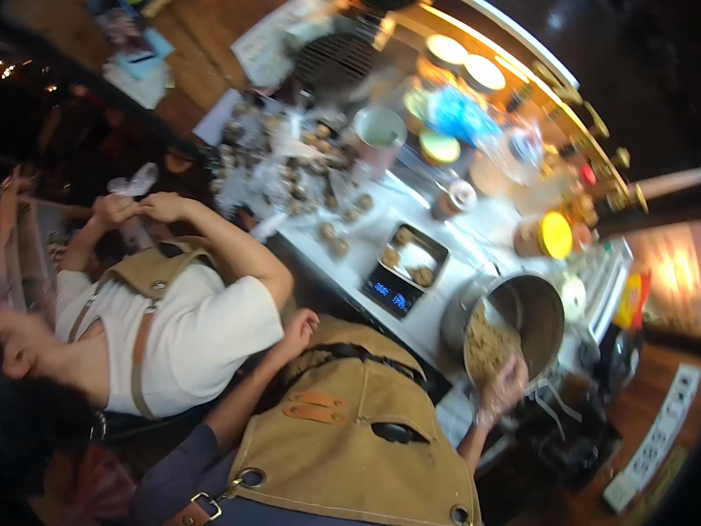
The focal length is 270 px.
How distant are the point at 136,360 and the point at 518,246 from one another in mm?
806

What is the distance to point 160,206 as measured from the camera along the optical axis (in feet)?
1.164

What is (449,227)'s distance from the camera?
622 millimetres

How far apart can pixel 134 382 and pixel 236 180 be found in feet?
1.679

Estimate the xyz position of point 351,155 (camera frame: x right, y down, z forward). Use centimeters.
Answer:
(0.6, -23.7, 56.0)

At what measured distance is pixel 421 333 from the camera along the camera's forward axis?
61.5 cm

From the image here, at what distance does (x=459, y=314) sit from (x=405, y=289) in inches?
5.29

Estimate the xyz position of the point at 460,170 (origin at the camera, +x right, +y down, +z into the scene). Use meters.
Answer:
(0.256, -0.211, 0.557)

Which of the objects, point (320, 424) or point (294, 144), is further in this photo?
point (294, 144)

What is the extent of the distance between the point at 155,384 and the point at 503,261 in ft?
2.461

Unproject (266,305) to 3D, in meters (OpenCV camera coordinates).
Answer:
(-0.122, 0.062, 0.378)

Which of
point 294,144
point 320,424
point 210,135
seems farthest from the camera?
point 210,135

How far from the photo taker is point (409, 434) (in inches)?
9.84

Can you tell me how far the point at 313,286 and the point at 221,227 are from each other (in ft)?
1.126

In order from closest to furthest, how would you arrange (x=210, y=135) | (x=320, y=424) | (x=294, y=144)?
(x=320, y=424) → (x=294, y=144) → (x=210, y=135)

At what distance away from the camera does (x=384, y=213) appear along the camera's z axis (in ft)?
1.788

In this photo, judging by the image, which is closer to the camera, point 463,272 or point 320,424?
point 320,424

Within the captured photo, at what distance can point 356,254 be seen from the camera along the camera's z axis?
0.618 metres

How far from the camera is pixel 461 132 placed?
19.09 inches

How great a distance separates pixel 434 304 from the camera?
0.617 metres

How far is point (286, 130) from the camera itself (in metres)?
0.499

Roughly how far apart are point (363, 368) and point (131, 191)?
1.629ft
